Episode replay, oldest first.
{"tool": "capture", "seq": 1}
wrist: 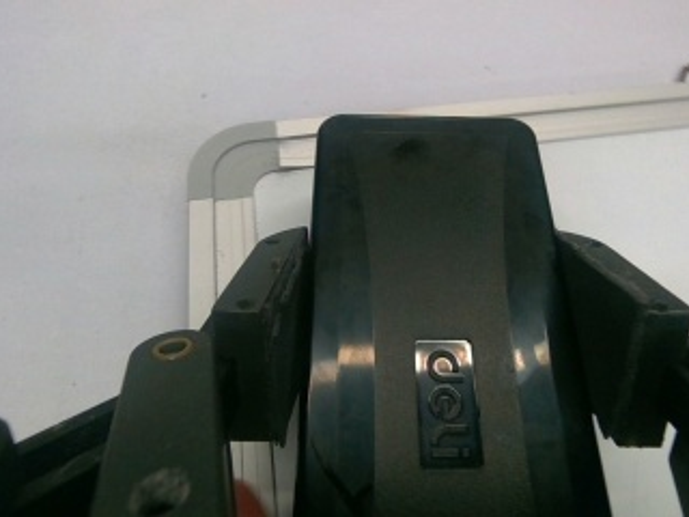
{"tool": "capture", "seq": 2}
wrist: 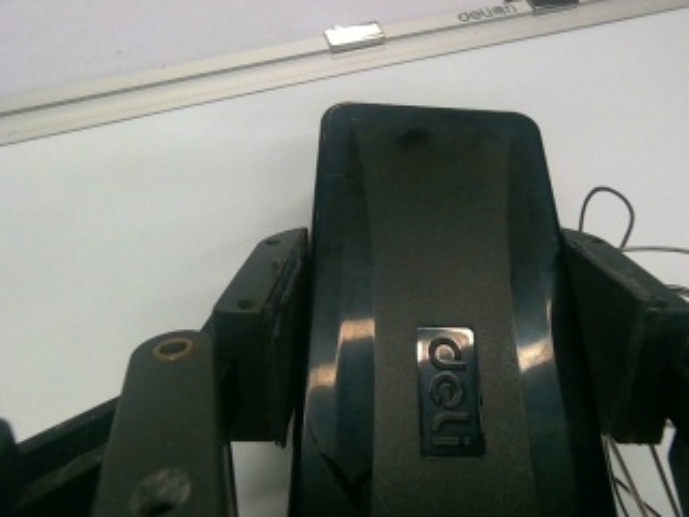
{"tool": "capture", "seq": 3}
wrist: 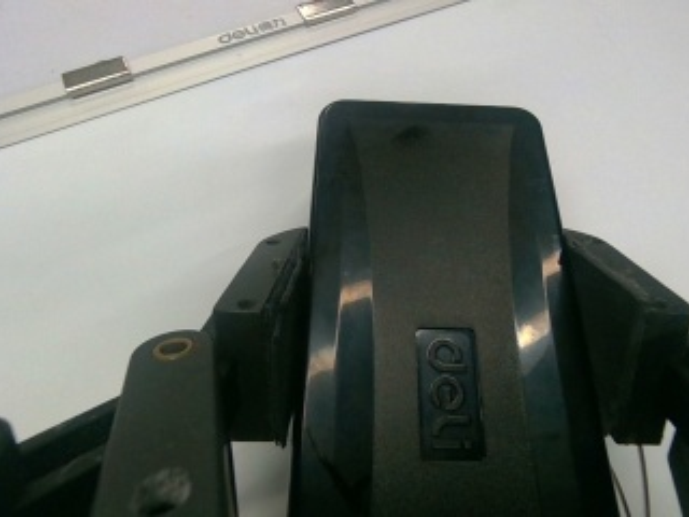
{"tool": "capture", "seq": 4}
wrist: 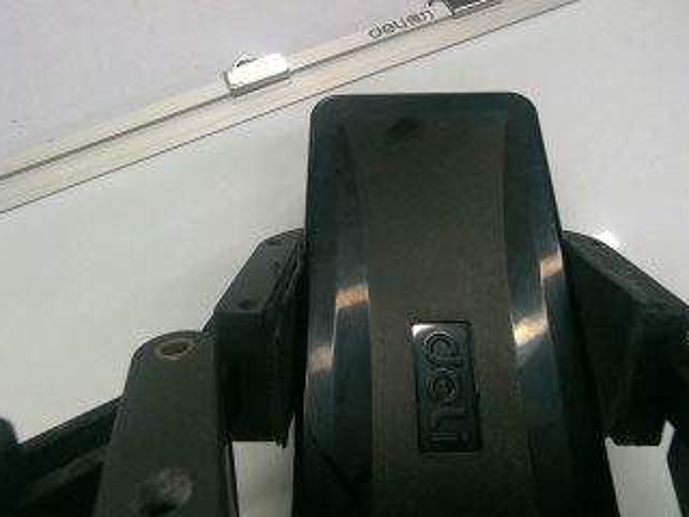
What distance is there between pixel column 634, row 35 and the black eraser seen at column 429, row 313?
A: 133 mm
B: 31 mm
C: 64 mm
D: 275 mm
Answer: A: 133 mm
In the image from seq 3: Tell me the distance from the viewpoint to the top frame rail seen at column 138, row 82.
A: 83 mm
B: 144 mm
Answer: B: 144 mm
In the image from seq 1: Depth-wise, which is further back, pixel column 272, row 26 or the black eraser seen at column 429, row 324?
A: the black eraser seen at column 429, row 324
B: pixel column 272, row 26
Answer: B: pixel column 272, row 26
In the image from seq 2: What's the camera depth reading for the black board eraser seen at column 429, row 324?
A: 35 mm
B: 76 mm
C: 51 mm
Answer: B: 76 mm
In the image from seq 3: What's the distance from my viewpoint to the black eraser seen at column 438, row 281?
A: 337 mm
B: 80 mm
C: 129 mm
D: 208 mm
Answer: B: 80 mm
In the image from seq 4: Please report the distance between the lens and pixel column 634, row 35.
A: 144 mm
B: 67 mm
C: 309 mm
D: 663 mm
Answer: A: 144 mm
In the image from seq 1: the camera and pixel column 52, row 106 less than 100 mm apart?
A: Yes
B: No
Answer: B: No
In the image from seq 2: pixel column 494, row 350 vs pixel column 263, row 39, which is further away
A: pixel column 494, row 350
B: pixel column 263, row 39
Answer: B: pixel column 263, row 39
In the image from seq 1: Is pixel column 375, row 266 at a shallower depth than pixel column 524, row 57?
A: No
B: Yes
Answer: B: Yes
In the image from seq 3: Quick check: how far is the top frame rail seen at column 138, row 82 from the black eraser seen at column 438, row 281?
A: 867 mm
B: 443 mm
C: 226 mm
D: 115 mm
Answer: D: 115 mm
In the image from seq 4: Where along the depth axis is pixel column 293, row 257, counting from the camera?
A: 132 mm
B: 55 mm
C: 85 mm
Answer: C: 85 mm
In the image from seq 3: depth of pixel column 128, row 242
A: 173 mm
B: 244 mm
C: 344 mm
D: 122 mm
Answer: D: 122 mm
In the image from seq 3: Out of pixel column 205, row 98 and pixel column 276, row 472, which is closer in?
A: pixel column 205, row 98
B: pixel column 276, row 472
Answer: B: pixel column 276, row 472
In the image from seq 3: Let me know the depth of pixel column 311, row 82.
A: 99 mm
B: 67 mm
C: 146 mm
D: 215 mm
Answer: C: 146 mm
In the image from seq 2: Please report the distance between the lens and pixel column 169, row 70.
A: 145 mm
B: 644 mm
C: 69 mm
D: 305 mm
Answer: A: 145 mm
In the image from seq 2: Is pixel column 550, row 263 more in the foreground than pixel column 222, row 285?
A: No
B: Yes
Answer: B: Yes
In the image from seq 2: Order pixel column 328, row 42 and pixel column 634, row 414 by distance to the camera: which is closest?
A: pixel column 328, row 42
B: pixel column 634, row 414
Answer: B: pixel column 634, row 414
